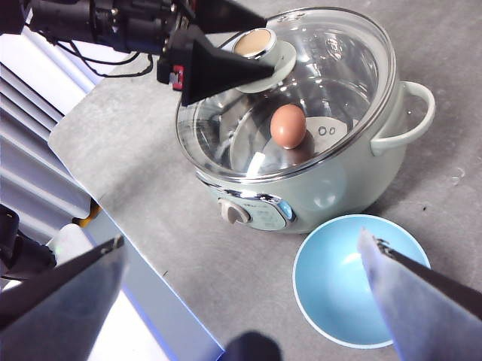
(1) Tell me the distance between the camera and the brown egg. Answer in cm. Round it. Reply in plain English.
Solution: Roughly 38cm from the viewpoint.
(2) The lid at column 331, row 61 from the plate at column 353, row 279, distance in cm? Round it. Reply in plain English.
Solution: About 24cm apart.
(3) quick check: the lid or the steamer closer to cam? Reply in plain English.
Solution: The steamer, by the look of it.
(4) How wide must the gripper open to fit around the brown egg in cm? Round it. Reply in plain English.
Solution: 4cm or so.
